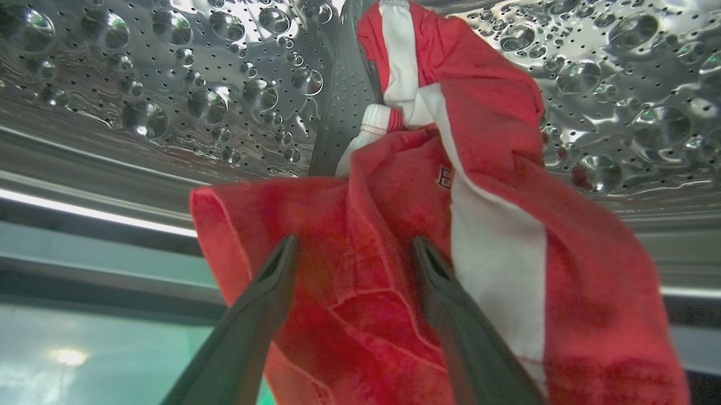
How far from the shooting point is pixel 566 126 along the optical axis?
0.21 m

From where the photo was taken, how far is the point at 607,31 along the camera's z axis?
18.6cm

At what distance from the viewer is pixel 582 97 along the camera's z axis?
20.1cm

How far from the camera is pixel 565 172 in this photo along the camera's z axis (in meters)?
0.21

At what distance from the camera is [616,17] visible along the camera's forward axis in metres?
0.18

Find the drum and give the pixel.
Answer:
[169, 84]

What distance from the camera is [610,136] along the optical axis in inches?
7.59

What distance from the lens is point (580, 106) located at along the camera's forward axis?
7.94 inches

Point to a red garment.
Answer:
(485, 112)

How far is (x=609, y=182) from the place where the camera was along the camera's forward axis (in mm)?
191

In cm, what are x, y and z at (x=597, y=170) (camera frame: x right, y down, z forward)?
(17.2, -3.4, 19.5)
